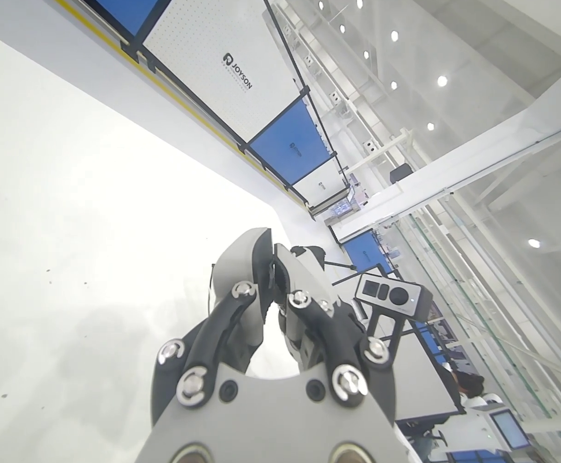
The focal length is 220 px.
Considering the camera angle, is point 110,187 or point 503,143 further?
point 503,143

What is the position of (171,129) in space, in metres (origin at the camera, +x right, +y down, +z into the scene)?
(-0.808, -0.755, 1.545)

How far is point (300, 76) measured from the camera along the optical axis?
6.664ft

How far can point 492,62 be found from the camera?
2.770 m

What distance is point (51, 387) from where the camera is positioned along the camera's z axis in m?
0.138

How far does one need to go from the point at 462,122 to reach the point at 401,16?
205.4 centimetres

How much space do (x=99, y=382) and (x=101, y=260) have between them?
0.118 metres

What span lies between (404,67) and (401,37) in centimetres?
47.8

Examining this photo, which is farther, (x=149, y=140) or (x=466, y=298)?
(x=466, y=298)

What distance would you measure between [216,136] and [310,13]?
5.585m

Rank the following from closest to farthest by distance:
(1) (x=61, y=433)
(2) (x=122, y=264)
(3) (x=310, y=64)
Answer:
1. (1) (x=61, y=433)
2. (2) (x=122, y=264)
3. (3) (x=310, y=64)

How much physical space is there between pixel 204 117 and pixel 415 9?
3.920 meters

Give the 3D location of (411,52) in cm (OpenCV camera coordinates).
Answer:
(229.6, -314.5, 384.4)

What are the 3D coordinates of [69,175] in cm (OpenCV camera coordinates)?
(-24.2, -6.5, 23.0)

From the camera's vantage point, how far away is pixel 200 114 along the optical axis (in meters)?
2.033

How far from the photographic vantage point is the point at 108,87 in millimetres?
1210

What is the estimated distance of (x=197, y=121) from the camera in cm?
192.7

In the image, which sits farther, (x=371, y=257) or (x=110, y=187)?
(x=371, y=257)

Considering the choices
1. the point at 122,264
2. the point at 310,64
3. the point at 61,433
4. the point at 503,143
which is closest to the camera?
the point at 61,433

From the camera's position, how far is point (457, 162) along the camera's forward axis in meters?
3.076

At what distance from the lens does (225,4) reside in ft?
4.789

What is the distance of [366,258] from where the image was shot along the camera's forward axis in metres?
4.298

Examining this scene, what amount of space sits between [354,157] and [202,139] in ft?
13.428
